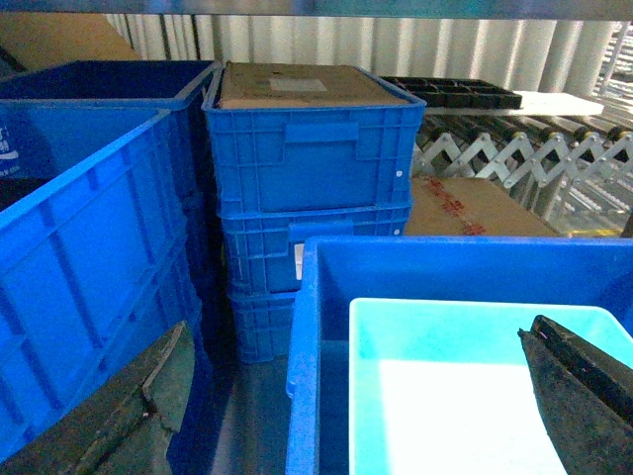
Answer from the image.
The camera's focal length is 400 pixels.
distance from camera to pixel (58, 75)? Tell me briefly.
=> About 83.1 centimetres from the camera.
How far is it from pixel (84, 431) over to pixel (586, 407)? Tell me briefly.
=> Best guess: 9.2 centimetres.
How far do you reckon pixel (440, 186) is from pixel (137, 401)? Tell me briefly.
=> They're about 106.8 centimetres apart.
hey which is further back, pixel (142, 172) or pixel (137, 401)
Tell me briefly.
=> I think pixel (142, 172).
